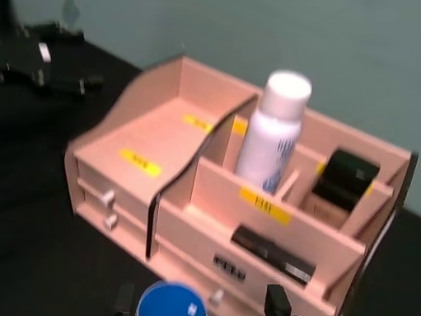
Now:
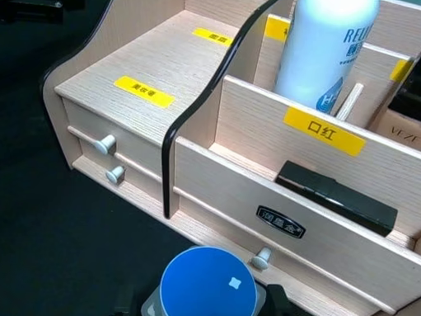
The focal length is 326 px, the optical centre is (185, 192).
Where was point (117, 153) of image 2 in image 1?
[114, 206]
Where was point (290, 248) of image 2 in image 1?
[236, 290]
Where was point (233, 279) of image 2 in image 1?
[190, 309]
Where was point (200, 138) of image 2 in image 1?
[179, 201]
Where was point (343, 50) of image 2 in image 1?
[277, 154]
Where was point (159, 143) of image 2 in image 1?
[147, 203]
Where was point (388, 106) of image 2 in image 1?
[312, 191]
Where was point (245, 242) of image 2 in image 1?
[205, 283]
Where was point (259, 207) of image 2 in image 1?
[215, 257]
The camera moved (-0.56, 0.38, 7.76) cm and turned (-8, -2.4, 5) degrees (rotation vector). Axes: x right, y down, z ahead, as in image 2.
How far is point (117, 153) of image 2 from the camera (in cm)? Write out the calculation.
Same point in image 1: (114, 206)
Lens distortion: small
With the camera's turn undone = (114, 206) rotated by (8, 2.4, -5) degrees = (128, 166)
Shift in y = 166 - 153 = 13 px
Pixels from centre = 166 - 192 = -26 px
Depth = (focal length × move down - pixels from centre × move ahead) / shift = (326 × 0.38 - (-26) × 7.76) / 13 = (123.88 - (-201.76)) / 13 = 325.64 / 13 = 25.0 cm
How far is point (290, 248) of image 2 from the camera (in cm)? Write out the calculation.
Same point in image 1: (236, 290)
Lens distortion: small
With the camera's turn undone = (236, 290) rotated by (8, 2.4, -5) degrees = (255, 237)
Shift in x = 255 - 290 = -35 px
Pixels from centre = 255 - 185 = 70 px
Depth = (focal length × move right - pixels from centre × move ahead) / shift = (326 × (-0.56) - 70 × 7.76) / (-35) = (-182.56 - 543.2) / (-35) = -725.76 / (-35) = 20.7 cm
